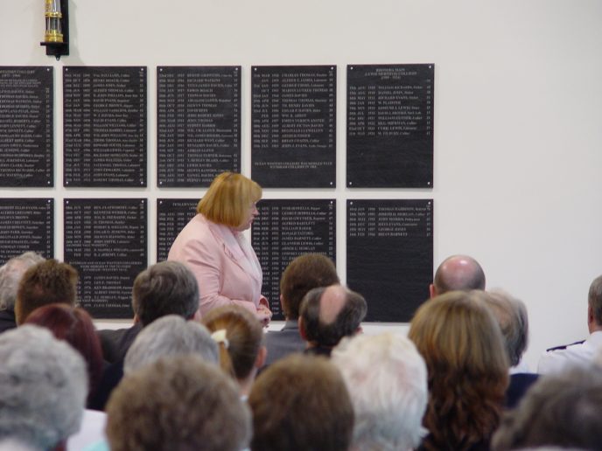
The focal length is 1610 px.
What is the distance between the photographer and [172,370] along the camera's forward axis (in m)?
2.66

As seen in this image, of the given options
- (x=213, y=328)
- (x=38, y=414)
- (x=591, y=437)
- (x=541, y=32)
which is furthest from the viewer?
(x=541, y=32)

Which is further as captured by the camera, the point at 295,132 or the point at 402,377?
the point at 295,132

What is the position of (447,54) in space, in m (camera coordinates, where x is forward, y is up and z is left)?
(9.40, 1.00, -0.85)

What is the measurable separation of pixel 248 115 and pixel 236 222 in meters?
1.66

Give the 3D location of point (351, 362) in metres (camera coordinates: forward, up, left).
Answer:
(3.72, -0.32, -0.12)

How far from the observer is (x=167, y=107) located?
9.66m

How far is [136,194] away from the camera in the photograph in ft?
31.8

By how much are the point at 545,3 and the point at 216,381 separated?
23.1 feet

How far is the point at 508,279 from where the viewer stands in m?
9.34

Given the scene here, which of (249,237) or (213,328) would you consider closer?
(213,328)

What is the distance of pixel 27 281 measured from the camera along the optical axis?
240 inches

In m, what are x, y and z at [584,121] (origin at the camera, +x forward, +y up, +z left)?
(9.31, 0.60, -1.63)

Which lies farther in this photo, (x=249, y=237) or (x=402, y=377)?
(x=249, y=237)

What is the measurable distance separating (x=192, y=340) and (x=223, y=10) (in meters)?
5.67

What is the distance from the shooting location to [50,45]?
951 cm

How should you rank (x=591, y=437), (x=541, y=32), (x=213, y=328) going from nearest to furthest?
1. (x=591, y=437)
2. (x=213, y=328)
3. (x=541, y=32)

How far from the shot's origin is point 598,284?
6.42 m

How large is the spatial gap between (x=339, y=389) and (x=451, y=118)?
658 cm

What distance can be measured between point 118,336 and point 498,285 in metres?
3.70

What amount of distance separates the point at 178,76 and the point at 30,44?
37.4 inches

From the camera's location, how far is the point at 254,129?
9602 mm

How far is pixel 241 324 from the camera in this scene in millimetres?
4750
